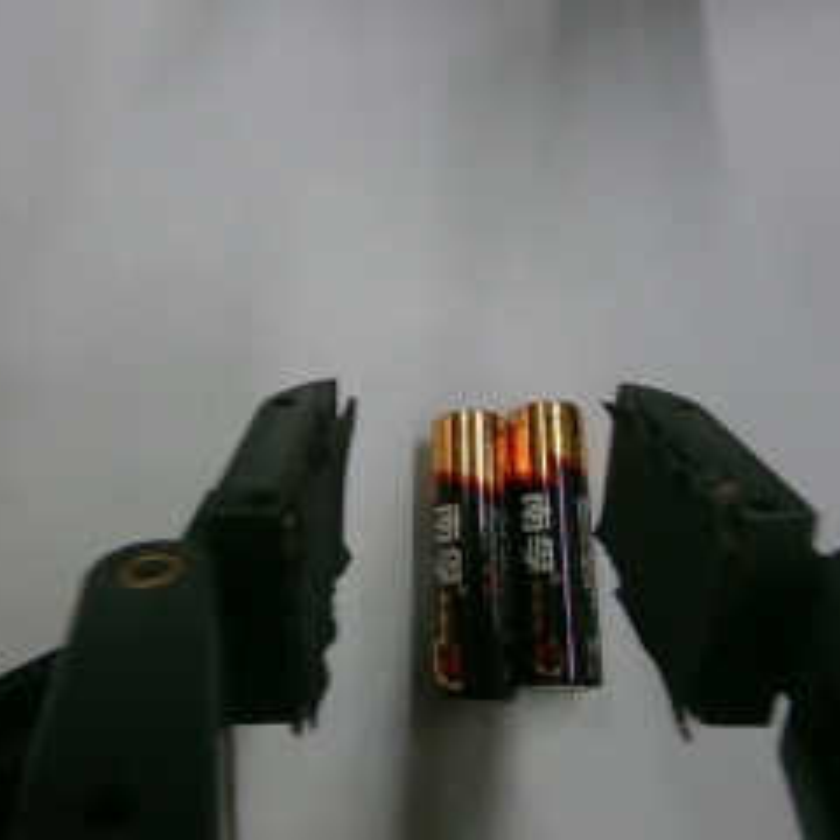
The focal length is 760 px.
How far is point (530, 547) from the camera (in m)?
0.131
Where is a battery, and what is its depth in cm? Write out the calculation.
Pixel: (558, 624)
Edges: (544, 403), (559, 686)
Size in the image = √((559 - 544)² + (686 - 403)²) = 283 px
Actual size ≈ 4.9 cm
Depth = focal length × actual size / size in the image = 760 × 4.9 / 283 = 13.2 cm
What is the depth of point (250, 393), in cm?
15.0
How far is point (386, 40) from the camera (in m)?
0.187
